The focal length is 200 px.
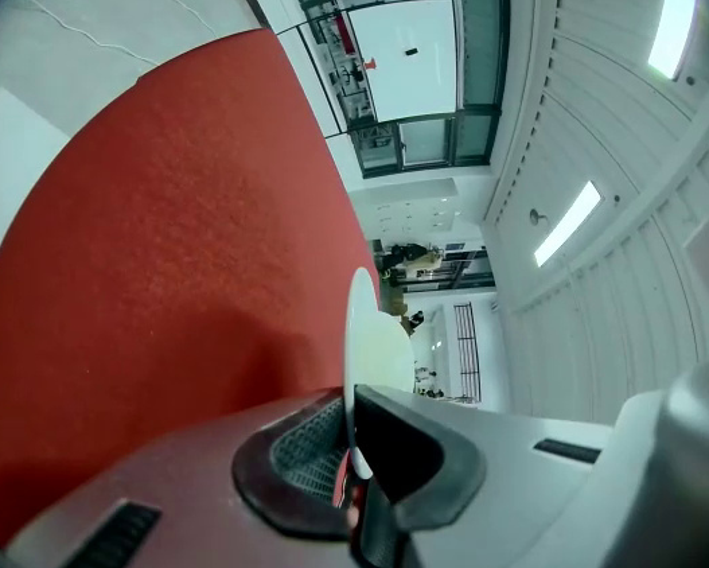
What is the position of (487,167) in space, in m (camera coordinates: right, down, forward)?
(2.048, -1.793, 2.595)

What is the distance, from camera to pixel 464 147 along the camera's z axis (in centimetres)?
246.4

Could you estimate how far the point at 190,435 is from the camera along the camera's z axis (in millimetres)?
47

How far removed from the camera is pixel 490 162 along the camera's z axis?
2.54 meters

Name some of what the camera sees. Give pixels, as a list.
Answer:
- plate (358, 337)
- red cloth (171, 256)

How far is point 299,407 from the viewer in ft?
0.25

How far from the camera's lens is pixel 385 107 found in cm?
168.0

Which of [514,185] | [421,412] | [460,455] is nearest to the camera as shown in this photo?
[460,455]

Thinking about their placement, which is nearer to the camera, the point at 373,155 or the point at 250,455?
the point at 250,455

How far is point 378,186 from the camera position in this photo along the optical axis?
2931 mm

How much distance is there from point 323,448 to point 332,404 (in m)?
0.02

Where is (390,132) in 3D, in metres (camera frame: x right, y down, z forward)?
(0.485, -1.974, 2.301)

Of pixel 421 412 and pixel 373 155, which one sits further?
pixel 373 155

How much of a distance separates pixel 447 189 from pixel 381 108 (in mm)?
1461

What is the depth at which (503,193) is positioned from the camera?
2662 mm

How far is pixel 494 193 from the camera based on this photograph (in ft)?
9.21

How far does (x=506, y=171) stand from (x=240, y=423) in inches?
140.37

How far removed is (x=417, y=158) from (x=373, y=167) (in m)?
0.68
